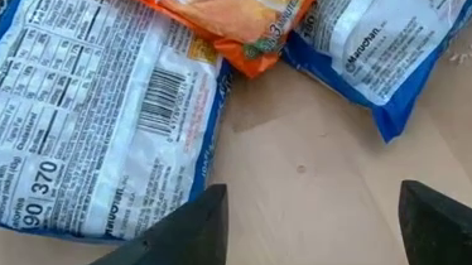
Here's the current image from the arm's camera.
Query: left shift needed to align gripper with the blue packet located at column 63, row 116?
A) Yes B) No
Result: A
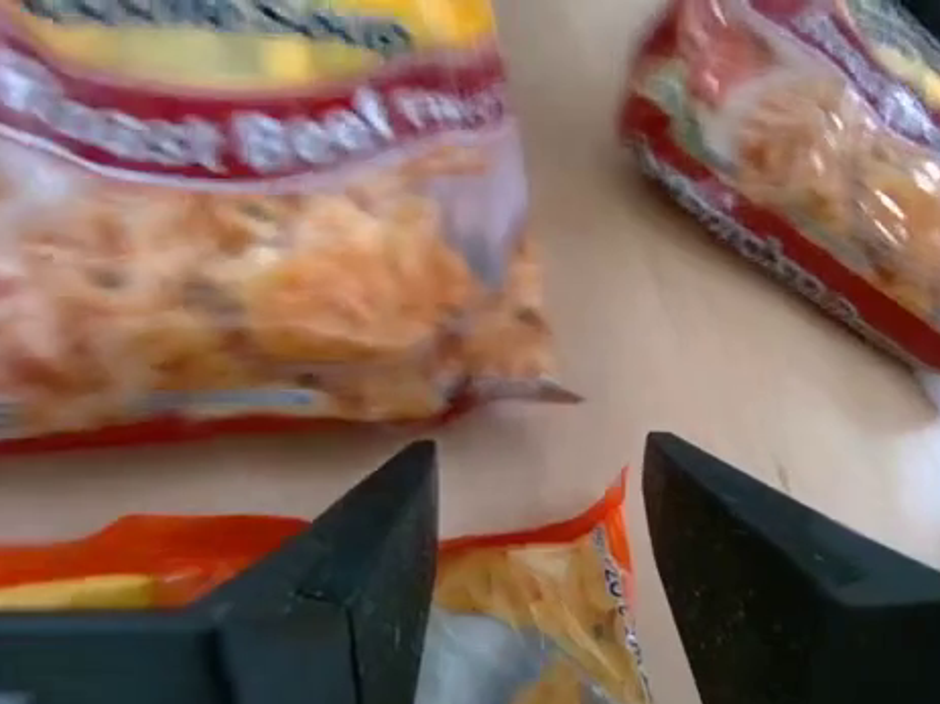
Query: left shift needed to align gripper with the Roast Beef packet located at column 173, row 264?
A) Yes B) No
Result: A
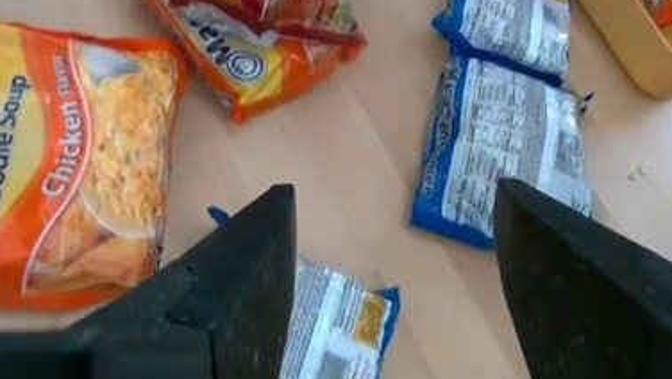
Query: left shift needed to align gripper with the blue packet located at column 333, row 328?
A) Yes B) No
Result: A
